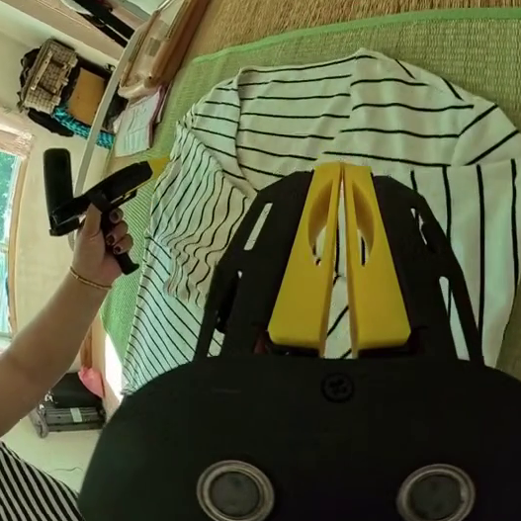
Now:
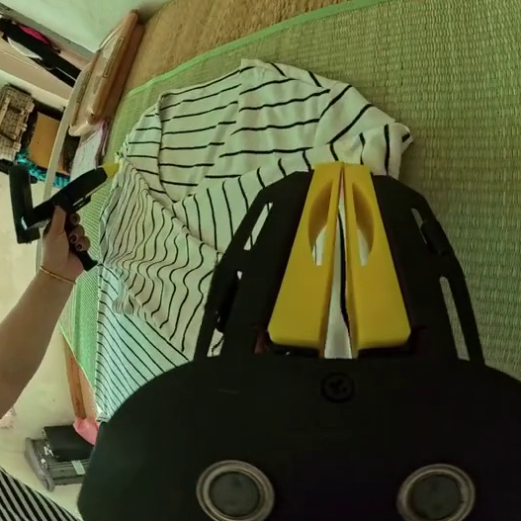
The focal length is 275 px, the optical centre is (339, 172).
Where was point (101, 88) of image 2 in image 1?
[162, 52]
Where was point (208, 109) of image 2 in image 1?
[307, 95]
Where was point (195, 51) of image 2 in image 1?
[284, 27]
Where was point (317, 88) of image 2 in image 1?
[457, 100]
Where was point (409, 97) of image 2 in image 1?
out of view
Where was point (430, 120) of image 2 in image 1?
out of view
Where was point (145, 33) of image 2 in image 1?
out of view
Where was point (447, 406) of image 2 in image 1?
on the gripper
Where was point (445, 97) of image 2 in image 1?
out of view
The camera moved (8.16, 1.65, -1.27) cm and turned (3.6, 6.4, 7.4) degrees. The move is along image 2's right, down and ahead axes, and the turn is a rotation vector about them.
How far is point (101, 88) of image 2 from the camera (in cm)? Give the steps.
In image 1: (162, 52)
Lens distortion: too large to triangulate
Estimated depth ≈ 48.7 cm
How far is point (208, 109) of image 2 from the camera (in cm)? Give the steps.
In image 1: (307, 95)
Lens distortion: too large to triangulate
Estimated depth ≈ 31.4 cm
